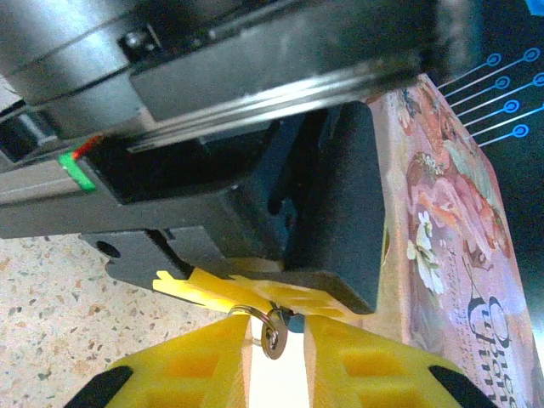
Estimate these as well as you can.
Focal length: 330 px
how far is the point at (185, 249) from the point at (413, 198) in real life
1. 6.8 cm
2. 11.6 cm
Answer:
2.
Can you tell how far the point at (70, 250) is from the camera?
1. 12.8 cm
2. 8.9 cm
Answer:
1.
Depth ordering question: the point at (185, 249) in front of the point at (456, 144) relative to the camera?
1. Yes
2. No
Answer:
1.
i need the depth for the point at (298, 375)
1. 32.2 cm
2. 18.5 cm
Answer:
2.
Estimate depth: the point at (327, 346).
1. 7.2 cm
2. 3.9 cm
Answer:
1.
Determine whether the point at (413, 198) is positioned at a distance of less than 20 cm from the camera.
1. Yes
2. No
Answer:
1.
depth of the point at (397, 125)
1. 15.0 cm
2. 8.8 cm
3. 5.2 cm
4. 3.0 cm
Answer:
1.
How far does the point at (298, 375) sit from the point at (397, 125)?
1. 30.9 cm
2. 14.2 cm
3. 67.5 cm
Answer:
2.
